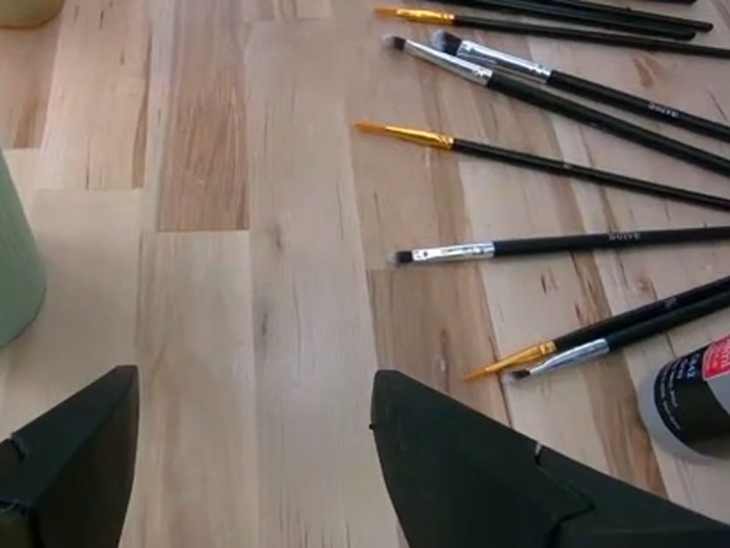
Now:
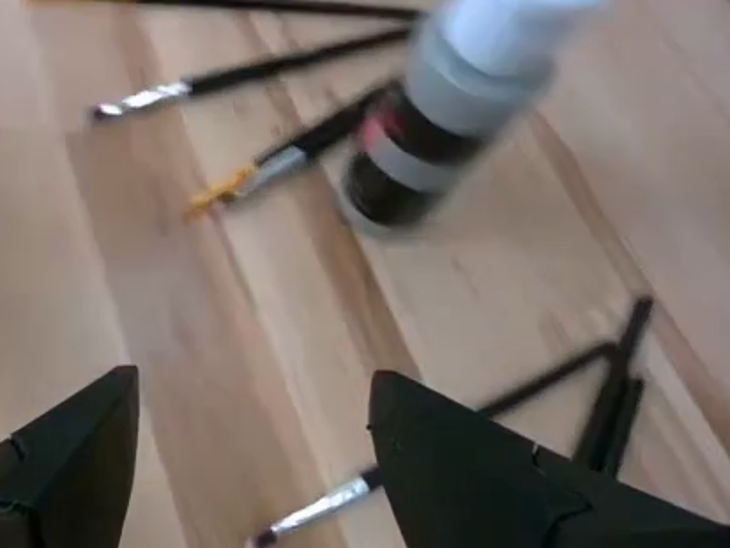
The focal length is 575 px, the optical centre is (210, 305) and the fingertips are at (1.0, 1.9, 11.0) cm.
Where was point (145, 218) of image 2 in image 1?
[431, 370]
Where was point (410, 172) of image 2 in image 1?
out of view
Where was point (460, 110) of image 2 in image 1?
out of view
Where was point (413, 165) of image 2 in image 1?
out of view
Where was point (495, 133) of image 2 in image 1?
out of view
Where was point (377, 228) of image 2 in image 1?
[684, 449]
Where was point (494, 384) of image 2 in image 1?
out of view
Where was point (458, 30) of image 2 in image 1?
out of view
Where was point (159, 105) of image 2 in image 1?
[462, 259]
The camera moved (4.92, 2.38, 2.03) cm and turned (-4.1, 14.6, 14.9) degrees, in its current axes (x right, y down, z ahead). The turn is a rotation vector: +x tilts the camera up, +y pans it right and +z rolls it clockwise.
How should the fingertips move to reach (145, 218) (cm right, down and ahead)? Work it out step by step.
Match in image 1: (431, 370)
Lens distortion: small
Corrected for the turn = (431, 370) rotated by (4.1, -14.6, -14.9) degrees = (279, 289)
Shift in x = 279 − 145 = 134 px
Pixels from centre = 279 − 210 = 69 px
Depth = (focal length × move right − pixels from centre × move ahead) / shift = (575 × 4.92 − 69 × 2.03) / 134 = (2829 − 140.07) / 134 = 2688.93 / 134 = 20.1 cm
Right of the camera = (x − centre x) × depth / focal length = (145 − 210) × 20.1 / 575 = -2.3 cm
Down from the camera = (y − centre y) × depth / focal length = (218 − 305) × 20.1 / 575 = -3.0 cm
From the fingertips = (right, down, depth) − fingertips = (-2.3, -3.0, 20.1) − (1.0, 1.9, 11.0) = (-3.3, -4.9, 9.1) cm
Between the fingers? no
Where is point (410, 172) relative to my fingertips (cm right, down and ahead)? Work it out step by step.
Match in image 1: out of view, so can't triangulate
Estimated depth ≈ 16.6 cm
Right of the camera = (x − centre x) × depth / focal length = (410 − 210) × 16.6 / 575 = 5.8 cm
Down from the camera = (y − centre y) × depth / focal length = (172 − 305) × 16.6 / 575 = -3.8 cm
From the fingertips = (right, down, depth) − fingertips = (5.8, -3.8, 16.6) − (1.0, 1.9, 11.0) = (4.8, -5.7, 5.6) cm
Between the fingers? no
